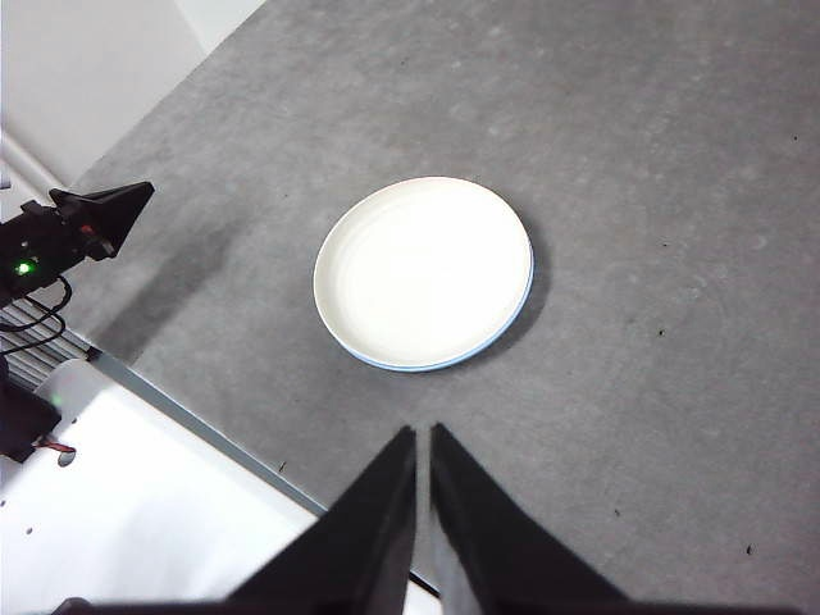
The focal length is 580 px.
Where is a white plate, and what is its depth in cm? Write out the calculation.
Location: (423, 274)
Edges: (324, 323), (522, 225)
Size in the image = √((522 − 324)² + (323 − 225)²) = 221 px
Physical size ≈ 20.1 cm
Distance = focal length × physical size ÷ size in the image = 580 × 20.1 ÷ 221 = 52.8 cm
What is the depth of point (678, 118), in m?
0.573
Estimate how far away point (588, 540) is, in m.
0.398
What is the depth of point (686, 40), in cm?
62.8
